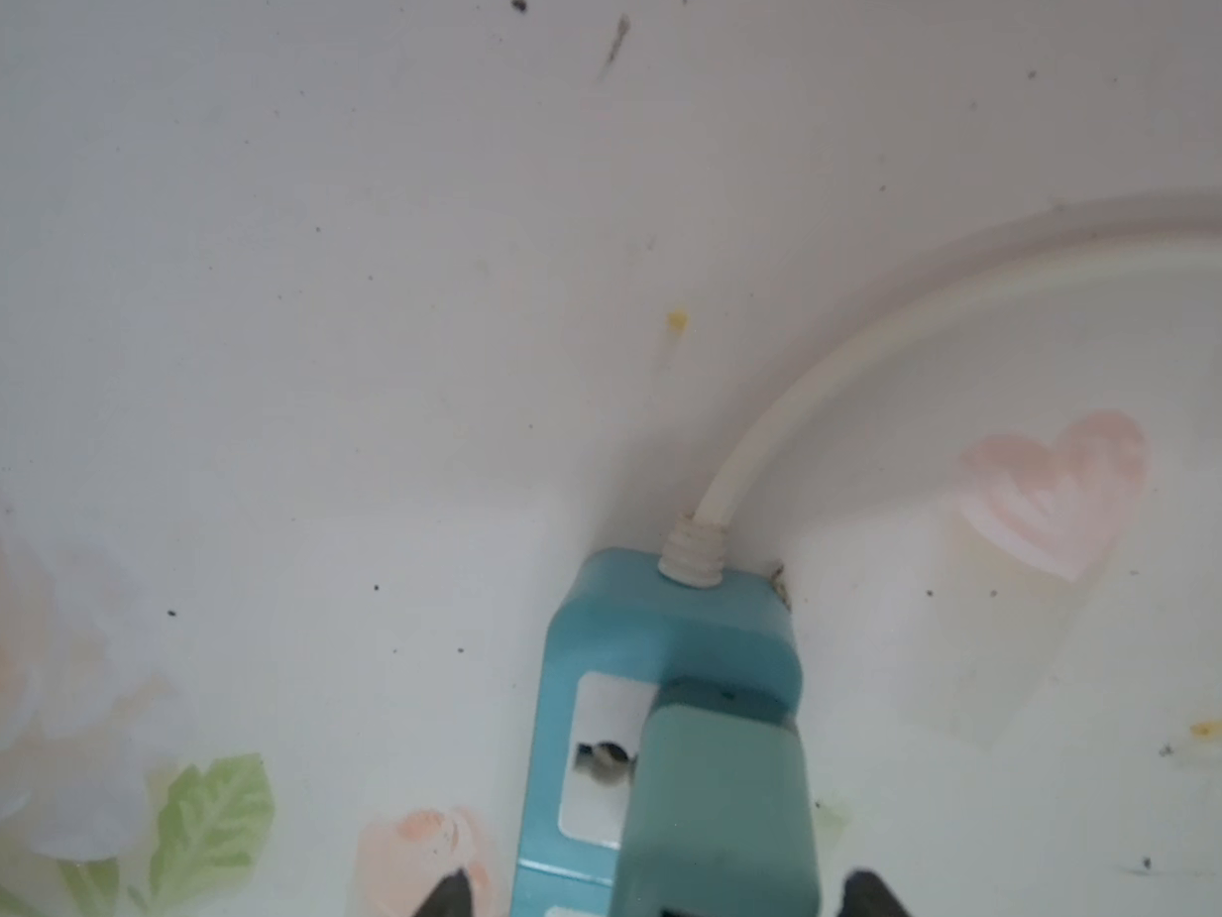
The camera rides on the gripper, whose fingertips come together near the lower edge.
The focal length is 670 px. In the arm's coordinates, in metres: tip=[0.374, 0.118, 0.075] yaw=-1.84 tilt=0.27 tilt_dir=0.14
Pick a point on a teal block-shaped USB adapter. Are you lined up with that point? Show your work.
Teal block-shaped USB adapter: at (712, 889)
Where the gripper would land: (661, 901)
Gap right in the image ≈ 0.008 m
Gap up in the image ≈ 0.010 m
Image right, in the arm's axes = (cos(yaw), sin(yaw)) = (cos(-1.84), sin(-1.84)) = (-0.266, -0.964)
Image up, in the arm's axes = (-sin(yaw), cos(yaw)) = (0.964, -0.266)
Move = gap right × image right + gap up × image up = 0.008 × (-0.266, -0.964) + 0.010 × (0.964, -0.266) = (0.008, -0.010) m
Target = tip + move = (0.374, 0.118) + (0.008, -0.010) = (0.382, 0.108) m
Length of the move = √(0.008² + (-0.010)²) = 0.013 m
Lined up (within 0.02 m)? 0.013 < 0.02, so yes
